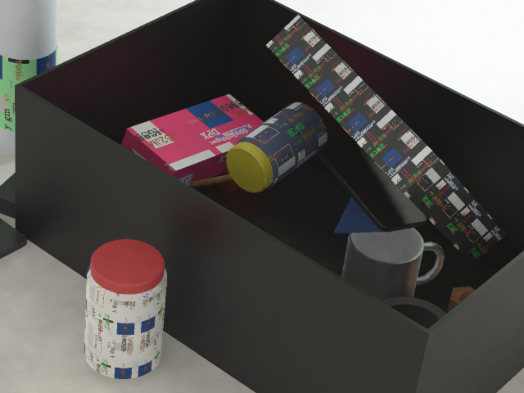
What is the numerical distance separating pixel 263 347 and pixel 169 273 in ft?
0.478

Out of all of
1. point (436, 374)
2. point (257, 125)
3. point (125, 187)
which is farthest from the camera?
point (257, 125)

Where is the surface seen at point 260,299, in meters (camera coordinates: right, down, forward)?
(-0.001, 0.112, 1.579)

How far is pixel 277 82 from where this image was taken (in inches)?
78.61

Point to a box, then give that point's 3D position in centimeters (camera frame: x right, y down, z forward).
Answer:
(192, 138), at (-8.7, -7.3, 183.5)

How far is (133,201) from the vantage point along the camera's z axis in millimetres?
1656

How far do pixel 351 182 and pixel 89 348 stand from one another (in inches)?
14.49

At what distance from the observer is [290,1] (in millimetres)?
2400

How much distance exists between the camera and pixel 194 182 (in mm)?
1820

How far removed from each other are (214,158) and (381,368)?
0.439 meters

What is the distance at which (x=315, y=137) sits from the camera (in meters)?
1.719

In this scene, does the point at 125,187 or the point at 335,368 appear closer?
the point at 335,368

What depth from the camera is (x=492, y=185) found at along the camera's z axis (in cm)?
182.1

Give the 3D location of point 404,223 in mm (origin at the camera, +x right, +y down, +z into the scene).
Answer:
(167, 32, 1712)

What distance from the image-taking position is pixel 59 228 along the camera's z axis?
1777 millimetres

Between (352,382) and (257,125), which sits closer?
(352,382)

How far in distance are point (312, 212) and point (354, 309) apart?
0.458 meters

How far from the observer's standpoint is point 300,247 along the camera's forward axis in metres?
1.871
